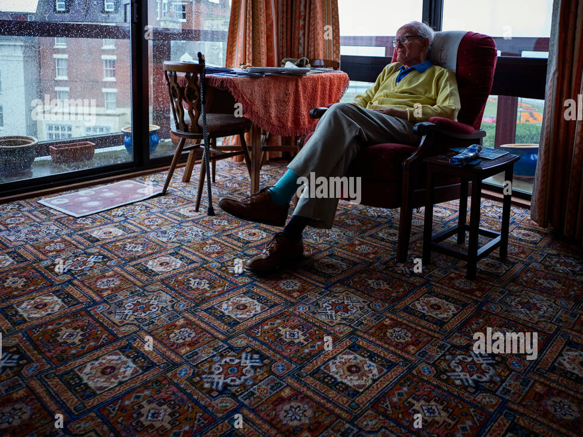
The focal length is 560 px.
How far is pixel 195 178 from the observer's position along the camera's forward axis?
415 centimetres

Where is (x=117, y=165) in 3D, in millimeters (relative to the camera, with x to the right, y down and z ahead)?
(-1253, -385, 4131)

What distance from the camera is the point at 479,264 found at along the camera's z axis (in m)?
2.57

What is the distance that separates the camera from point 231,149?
351 cm

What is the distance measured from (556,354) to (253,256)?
4.48 ft

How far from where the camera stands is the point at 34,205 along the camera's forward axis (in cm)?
342

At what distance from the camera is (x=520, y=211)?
3362mm

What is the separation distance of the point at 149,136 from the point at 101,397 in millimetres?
2962

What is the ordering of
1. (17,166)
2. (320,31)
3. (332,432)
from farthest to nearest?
(320,31)
(17,166)
(332,432)

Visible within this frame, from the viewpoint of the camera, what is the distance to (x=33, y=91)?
364cm

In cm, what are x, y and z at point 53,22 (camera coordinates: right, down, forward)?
(-151, -125, 365)

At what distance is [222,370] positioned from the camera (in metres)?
1.72

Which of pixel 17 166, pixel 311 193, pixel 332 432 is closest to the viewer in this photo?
pixel 332 432

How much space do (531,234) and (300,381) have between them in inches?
73.2

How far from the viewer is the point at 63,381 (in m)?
1.67

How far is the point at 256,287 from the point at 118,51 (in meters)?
2.47

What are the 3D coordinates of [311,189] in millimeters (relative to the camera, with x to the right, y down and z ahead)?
(87, -128, 2443)

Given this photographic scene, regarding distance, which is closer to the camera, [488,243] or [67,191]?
[488,243]

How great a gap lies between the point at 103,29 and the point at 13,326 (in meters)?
2.55

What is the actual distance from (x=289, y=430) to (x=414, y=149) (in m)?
1.52

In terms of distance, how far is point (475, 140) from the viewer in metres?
2.77

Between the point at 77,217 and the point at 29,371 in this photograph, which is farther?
the point at 77,217
